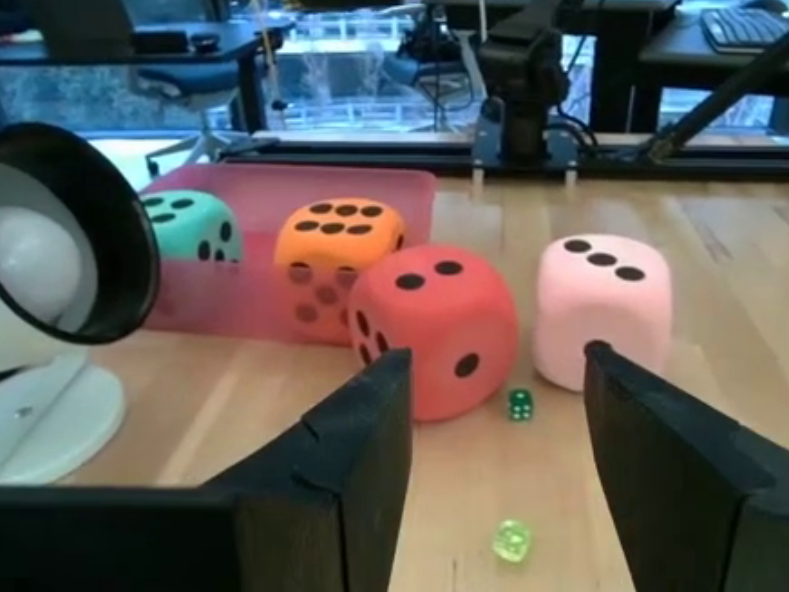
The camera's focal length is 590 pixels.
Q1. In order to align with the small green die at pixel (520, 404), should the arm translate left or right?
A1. That's right.

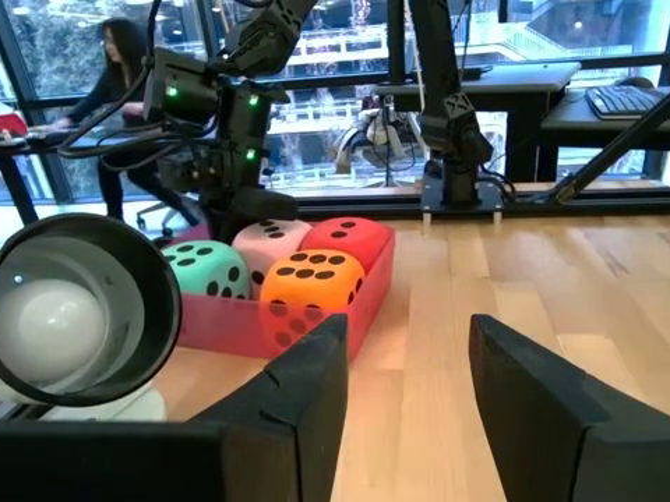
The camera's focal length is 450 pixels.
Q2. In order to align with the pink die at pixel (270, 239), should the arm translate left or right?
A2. That's left.

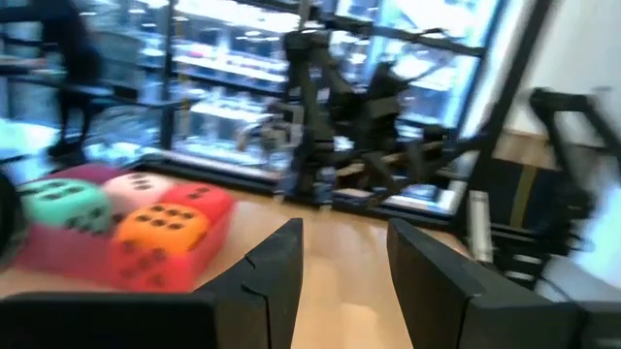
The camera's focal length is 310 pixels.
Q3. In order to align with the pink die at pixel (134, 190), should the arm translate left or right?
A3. That's left.

